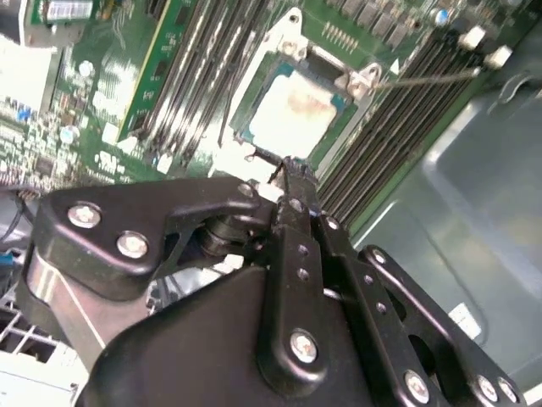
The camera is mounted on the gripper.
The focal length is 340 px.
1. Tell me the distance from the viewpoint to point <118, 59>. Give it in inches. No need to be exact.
That's 8 in.
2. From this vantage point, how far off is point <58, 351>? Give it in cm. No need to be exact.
23 cm.
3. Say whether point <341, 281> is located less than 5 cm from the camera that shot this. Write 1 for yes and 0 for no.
0
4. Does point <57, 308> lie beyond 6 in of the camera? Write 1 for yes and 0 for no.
0
